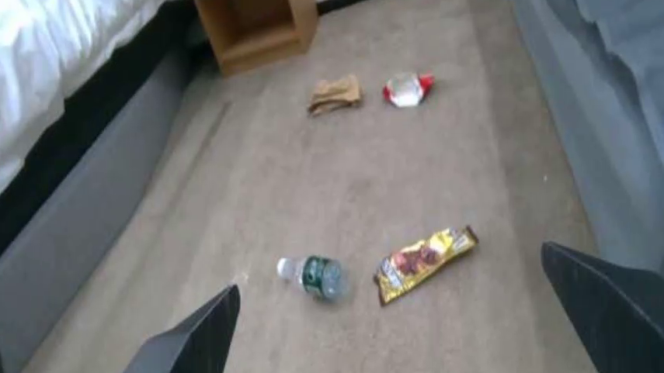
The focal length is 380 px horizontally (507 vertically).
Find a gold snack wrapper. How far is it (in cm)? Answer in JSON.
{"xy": [408, 267], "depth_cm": 73.8}
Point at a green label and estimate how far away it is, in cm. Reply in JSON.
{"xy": [314, 266], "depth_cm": 73.0}
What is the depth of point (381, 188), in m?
0.923
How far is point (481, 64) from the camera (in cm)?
114.0
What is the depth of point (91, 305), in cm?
96.4
